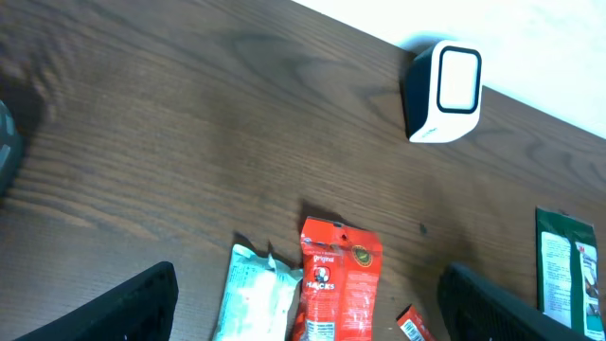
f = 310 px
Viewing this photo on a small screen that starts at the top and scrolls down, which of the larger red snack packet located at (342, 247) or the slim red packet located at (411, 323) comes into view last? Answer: the slim red packet
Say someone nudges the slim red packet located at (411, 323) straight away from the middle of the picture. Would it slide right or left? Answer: right
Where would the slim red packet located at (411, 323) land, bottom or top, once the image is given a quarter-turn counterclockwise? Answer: top
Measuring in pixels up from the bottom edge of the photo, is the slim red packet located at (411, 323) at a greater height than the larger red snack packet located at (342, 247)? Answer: no
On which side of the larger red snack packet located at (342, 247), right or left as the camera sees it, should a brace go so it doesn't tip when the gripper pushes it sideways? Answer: right
